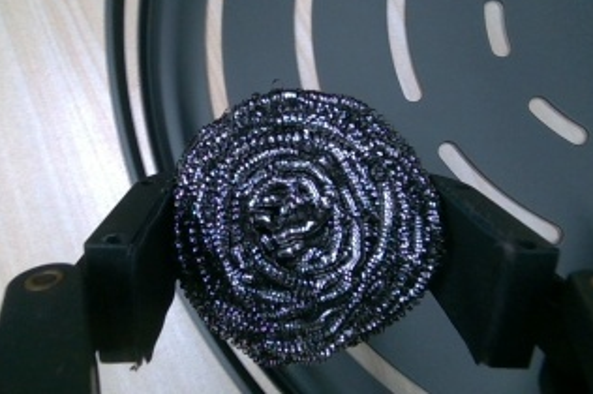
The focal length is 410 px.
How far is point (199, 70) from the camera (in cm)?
18.0
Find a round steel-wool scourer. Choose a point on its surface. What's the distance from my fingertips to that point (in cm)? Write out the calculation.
Where the fingertips would meet: at (290, 200), depth ≈ 11.2 cm
Round steel-wool scourer: at (310, 224), depth ≈ 6.9 cm
Ahead = object depth − fingertip depth = 6.9 − 11.2 = -4.3 cm
Right of the fingertips ≈ 0.0 cm
Down from the fingertips ≈ 0.1 cm
Straight-line distance = √(ahead² + right² + down²) = √((-4.3)² + 0.0² + 0.1²) = 4.3 cm
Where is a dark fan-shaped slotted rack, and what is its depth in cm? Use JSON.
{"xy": [580, 12], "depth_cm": 16.4}
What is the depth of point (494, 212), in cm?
7.5
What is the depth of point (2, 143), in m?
0.188
